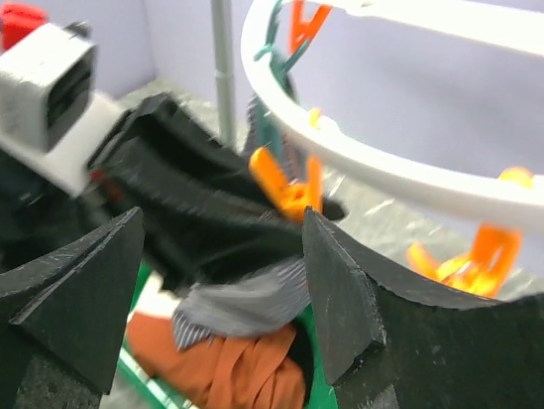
In this image, the orange clothespin @ (291, 198) sits on the gripper's right.
Along where the gripper points, the separation between its tips and the orange clothespin @ (291, 198) is 4.0 centimetres.
The orange garment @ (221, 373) sits 34.6 centimetres from the gripper's fingertips.
